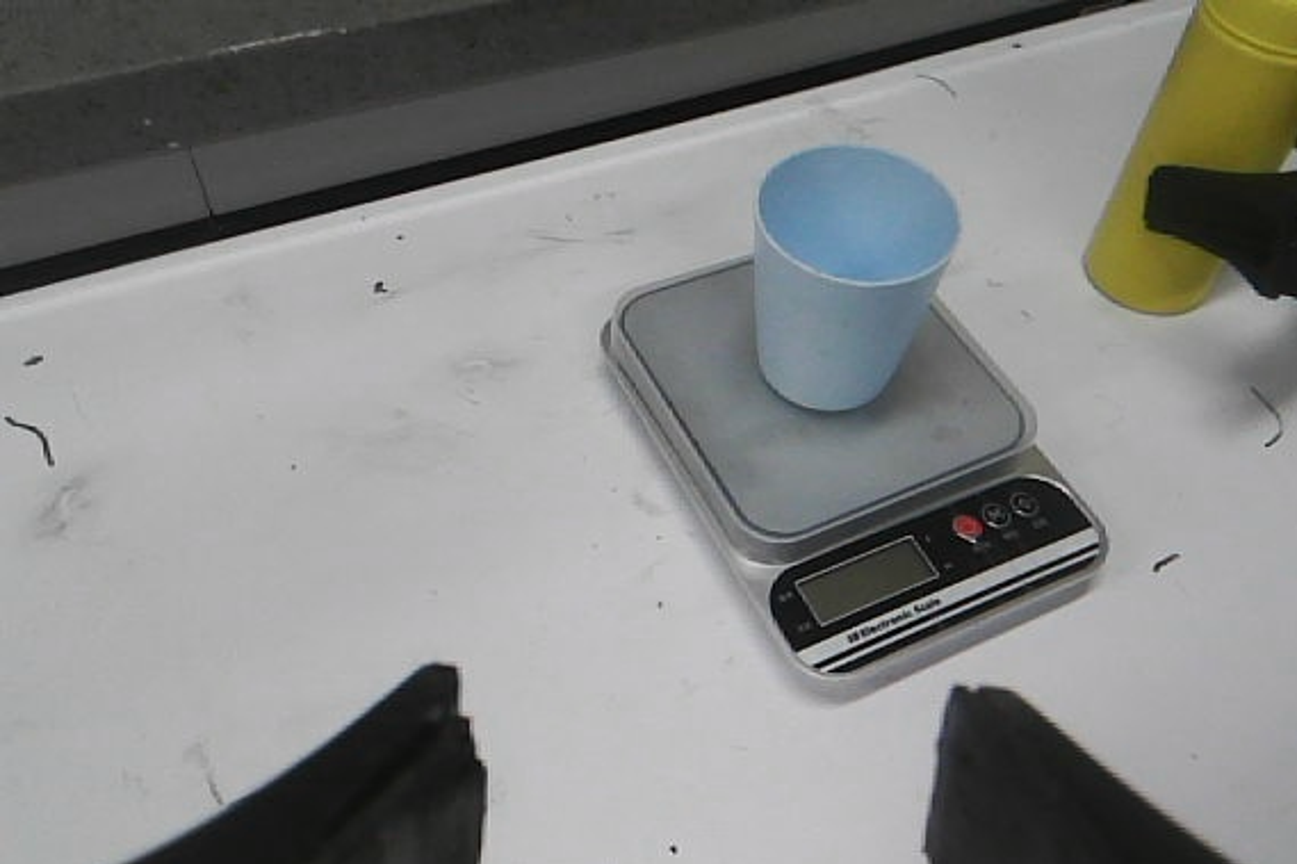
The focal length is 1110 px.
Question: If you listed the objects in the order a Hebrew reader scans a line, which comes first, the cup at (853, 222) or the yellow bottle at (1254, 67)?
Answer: the yellow bottle

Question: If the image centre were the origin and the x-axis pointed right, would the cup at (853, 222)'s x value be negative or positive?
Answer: positive

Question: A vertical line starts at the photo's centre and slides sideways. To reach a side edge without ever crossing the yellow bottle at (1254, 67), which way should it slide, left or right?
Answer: left

